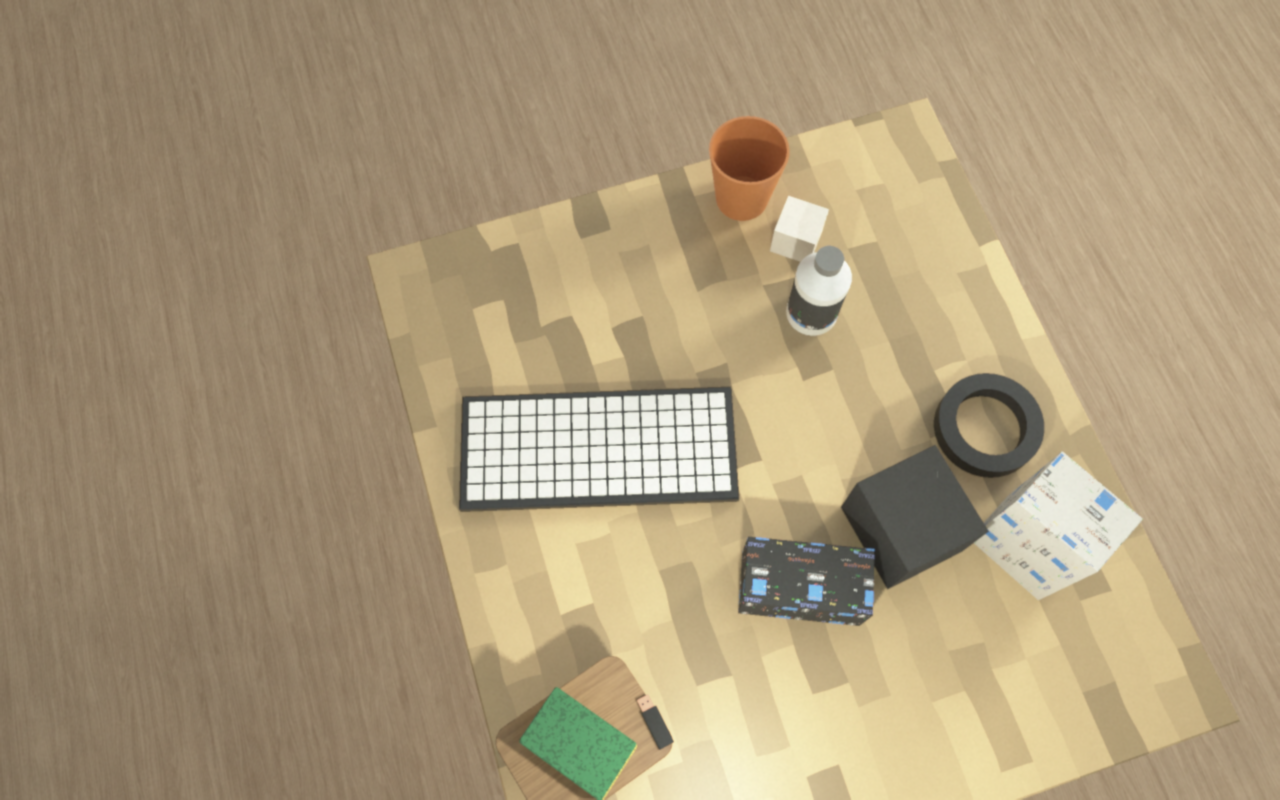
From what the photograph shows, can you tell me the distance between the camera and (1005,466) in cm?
110.7

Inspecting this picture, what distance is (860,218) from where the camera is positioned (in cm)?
124.2

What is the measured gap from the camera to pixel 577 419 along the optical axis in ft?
3.735

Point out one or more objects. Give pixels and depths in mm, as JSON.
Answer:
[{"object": "plug", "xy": [655, 723], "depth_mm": 951}, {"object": "bottle", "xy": [818, 291], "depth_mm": 1099}]

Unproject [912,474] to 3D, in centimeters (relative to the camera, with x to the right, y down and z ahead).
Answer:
(27.1, 7.4, 103.0)

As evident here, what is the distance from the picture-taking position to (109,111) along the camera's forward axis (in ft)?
7.572

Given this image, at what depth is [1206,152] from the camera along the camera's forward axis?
224.2 centimetres

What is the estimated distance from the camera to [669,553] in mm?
1102

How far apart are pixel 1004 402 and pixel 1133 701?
0.334m

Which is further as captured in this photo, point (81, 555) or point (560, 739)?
point (81, 555)

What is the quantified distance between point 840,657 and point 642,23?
1745mm

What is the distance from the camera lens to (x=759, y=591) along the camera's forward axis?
40.03 inches

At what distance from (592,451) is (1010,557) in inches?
17.63

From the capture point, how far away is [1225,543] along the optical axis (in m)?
1.943

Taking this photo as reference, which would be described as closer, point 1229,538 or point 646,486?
point 646,486

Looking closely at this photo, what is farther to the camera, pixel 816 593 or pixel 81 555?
pixel 81 555

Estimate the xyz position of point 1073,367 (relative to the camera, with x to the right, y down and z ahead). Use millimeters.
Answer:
(867, -65, 2070)

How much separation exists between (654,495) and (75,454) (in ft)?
4.750
